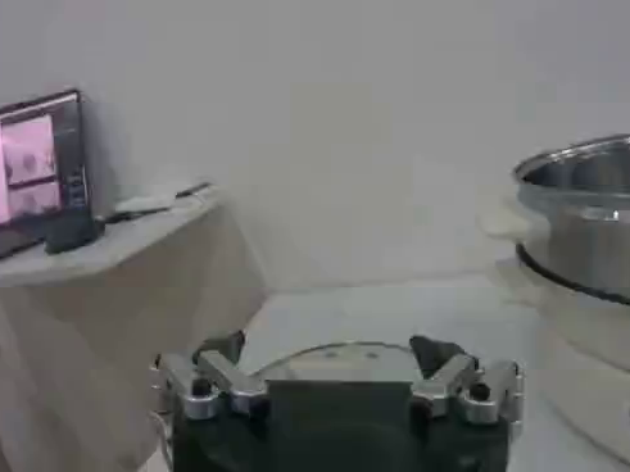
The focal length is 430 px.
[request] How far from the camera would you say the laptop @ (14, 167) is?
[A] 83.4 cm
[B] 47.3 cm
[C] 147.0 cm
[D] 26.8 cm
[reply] A
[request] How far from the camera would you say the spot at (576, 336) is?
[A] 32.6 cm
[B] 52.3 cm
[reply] A
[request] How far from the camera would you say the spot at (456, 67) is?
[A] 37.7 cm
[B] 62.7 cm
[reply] B
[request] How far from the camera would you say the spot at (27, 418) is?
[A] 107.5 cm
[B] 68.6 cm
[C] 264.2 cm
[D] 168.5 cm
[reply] A
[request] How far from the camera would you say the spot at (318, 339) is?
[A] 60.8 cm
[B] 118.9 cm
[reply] A
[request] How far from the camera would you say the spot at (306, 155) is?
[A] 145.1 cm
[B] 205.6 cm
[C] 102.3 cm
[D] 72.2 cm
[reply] D
